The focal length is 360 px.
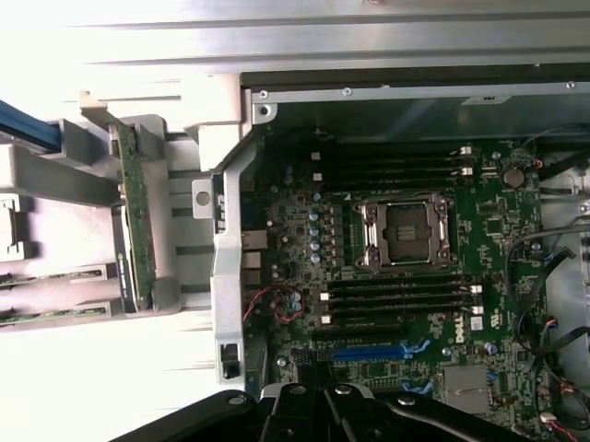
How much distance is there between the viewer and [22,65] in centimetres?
38.3

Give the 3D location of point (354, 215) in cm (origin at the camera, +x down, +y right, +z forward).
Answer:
(-0.9, 6.0, 36.4)

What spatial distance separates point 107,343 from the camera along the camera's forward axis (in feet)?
1.219

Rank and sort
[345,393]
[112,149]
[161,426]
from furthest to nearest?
[112,149], [345,393], [161,426]

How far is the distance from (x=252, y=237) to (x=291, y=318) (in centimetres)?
9.3

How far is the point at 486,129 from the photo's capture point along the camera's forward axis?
33.7cm

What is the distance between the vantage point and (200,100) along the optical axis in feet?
0.700

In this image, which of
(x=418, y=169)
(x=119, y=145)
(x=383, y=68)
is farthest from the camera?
(x=418, y=169)

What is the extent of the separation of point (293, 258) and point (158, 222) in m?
0.145

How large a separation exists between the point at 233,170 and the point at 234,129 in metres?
0.026

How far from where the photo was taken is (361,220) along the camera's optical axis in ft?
1.196

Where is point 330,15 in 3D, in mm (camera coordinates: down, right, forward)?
(-229, 39, 391)

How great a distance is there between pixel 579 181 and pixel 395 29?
26.0 centimetres

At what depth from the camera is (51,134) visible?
32.3 centimetres

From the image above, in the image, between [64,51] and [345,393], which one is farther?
[64,51]

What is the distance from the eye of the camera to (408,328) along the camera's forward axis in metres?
0.363

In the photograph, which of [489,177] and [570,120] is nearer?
[570,120]

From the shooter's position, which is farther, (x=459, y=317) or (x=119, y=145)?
(x=459, y=317)

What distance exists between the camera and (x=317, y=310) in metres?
0.360

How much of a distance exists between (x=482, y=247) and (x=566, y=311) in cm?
12.3

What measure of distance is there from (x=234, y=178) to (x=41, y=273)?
0.883 ft

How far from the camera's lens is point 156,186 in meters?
0.374

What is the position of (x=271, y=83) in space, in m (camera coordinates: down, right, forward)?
(-0.084, -0.013, 0.215)
